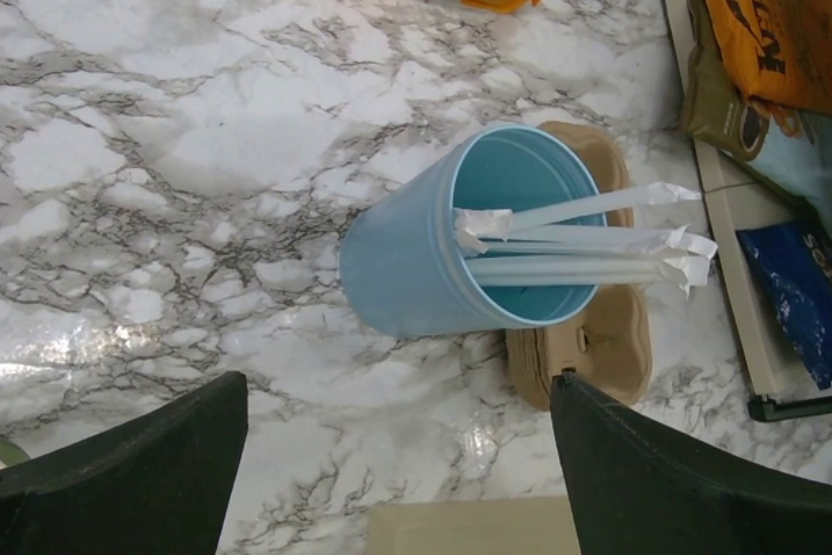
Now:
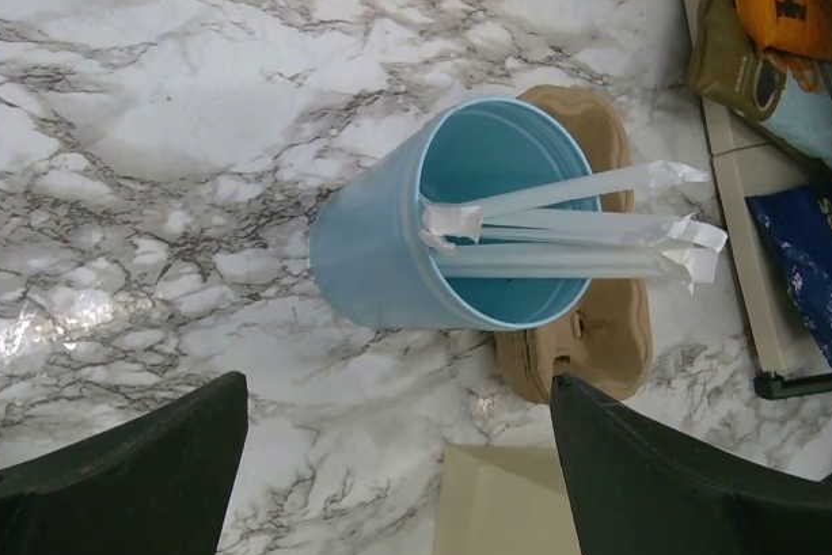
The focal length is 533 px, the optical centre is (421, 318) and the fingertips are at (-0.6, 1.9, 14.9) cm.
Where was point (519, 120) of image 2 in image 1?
[535, 146]
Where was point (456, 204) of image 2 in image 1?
[488, 209]
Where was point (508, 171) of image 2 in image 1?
[524, 193]
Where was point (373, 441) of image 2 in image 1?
[392, 442]
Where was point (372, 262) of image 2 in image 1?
[403, 267]
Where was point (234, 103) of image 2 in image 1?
[277, 130]
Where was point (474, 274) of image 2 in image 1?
[494, 283]
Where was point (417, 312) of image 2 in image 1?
[439, 318]
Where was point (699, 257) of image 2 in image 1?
[694, 263]
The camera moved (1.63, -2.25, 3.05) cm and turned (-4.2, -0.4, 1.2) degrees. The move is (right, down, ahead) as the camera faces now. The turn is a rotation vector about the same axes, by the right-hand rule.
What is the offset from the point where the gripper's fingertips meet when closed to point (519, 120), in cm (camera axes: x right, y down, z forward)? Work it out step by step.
Same point in image 1: (535, 146)
Lens distortion: small
Corrected for the turn = (535, 146) rotated by (4.2, 0.4, -1.2) degrees = (538, 99)
Parallax in y = 99 - 120 = -21 px
Pixels from centre = 99 - 318 = -219 px
Depth = (focal length × move down - pixels from centre × move ahead) / parallax = (533 × (-2.25) - (-219) × 3.05) / (-21) = (-1199.25 - (-667.95)) / (-21) = -531.3 / (-21) = 25.3 cm
Right of the camera = (x - centre x) × depth / focal length = (519 - 421) × 25.3 / 533 = 4.7 cm
Down from the camera = (y - centre y) × depth / focal length = (120 - 318) × 25.3 / 533 = -9.4 cm
From the fingertips = (right, down, depth) - fingertips = (4.7, -9.4, 25.3) - (-0.6, 1.9, 14.9) = (5.3, -11.3, 10.4) cm
Between the fingers? no
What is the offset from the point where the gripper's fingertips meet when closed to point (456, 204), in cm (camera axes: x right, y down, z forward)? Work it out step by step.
Same point in image 1: (488, 209)
Lens distortion: small
Corrected for the turn = (488, 209) rotated by (4.2, 0.4, -1.2) degrees = (490, 166)
Parallax in y = 166 - 204 = -38 px
Pixels from centre = 166 - 318 = -152 px
Depth = (focal length × move down - pixels from centre × move ahead) / parallax = (533 × (-2.25) - (-152) × 3.05) / (-38) = (-1199.25 - (-463.6)) / (-38) = -735.65 / (-38) = 19.4 cm
Right of the camera = (x - centre x) × depth / focal length = (456 - 421) × 19.4 / 533 = 1.3 cm
Down from the camera = (y - centre y) × depth / focal length = (204 - 318) × 19.4 / 533 = -4.1 cm
From the fingertips = (right, down, depth) - fingertips = (1.3, -4.1, 19.4) - (-0.6, 1.9, 14.9) = (1.9, -6.0, 4.5) cm
Between the fingers? no
